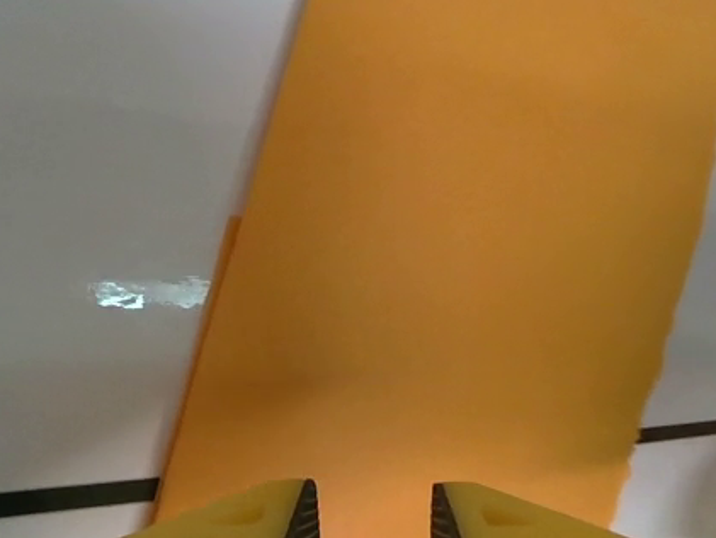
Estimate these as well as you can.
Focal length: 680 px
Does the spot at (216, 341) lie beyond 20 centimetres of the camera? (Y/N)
N.
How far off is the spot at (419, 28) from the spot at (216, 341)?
6.9 centimetres
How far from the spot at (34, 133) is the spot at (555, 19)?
Around 10.5 centimetres, point to point.
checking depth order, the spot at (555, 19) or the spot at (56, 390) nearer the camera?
The spot at (56, 390), it seems.
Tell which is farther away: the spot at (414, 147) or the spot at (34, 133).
The spot at (414, 147) is the more distant one.
